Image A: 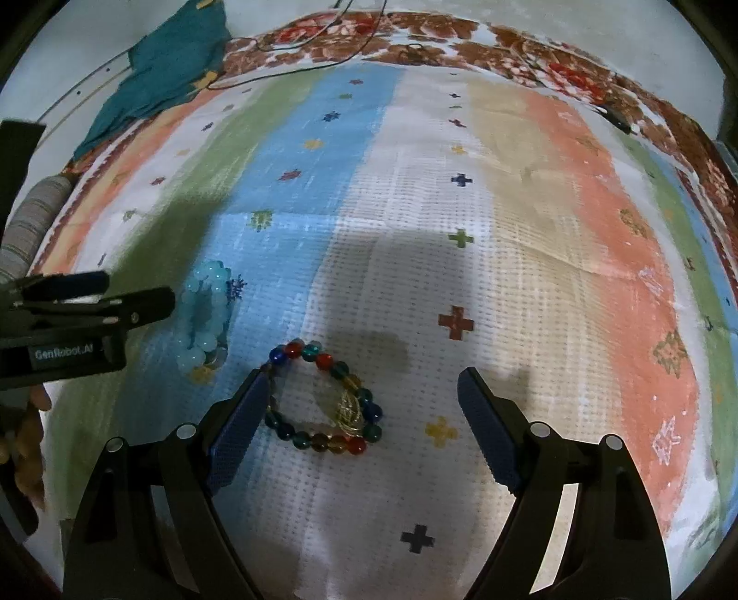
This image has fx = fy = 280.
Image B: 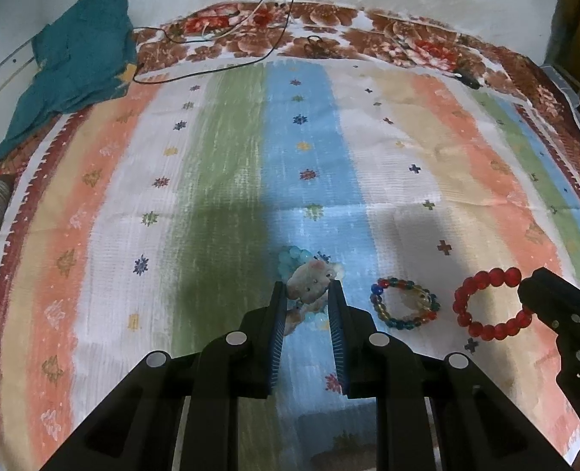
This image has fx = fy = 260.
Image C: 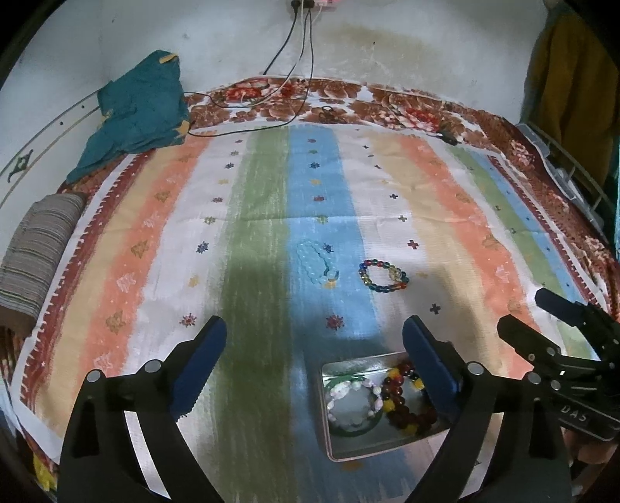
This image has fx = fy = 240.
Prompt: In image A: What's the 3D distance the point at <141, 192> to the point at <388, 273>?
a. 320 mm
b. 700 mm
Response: a

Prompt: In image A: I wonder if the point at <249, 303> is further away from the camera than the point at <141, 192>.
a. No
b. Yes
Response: a

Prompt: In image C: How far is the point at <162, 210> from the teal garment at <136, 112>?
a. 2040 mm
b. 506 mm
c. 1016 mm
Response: b

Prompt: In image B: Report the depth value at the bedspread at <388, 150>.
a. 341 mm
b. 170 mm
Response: a

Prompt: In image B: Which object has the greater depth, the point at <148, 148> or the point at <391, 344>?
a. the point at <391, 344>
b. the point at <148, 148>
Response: b

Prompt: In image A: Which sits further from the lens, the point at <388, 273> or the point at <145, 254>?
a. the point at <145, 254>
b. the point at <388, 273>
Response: a

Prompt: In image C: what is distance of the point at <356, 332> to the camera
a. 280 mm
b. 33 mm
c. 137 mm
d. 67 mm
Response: a

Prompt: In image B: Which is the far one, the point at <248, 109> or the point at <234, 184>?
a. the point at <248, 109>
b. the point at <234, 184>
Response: a

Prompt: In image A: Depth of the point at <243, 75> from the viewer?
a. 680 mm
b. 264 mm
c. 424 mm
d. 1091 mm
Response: c

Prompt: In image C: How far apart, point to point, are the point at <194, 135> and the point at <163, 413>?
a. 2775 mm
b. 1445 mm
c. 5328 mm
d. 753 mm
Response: d

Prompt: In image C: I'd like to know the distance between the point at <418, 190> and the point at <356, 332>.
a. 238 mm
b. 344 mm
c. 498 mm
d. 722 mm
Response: b

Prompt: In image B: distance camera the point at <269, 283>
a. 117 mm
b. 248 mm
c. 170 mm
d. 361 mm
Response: b

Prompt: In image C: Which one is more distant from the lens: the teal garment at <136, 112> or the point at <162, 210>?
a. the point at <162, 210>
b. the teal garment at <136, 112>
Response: b

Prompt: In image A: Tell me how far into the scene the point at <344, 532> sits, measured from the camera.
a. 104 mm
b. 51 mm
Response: a

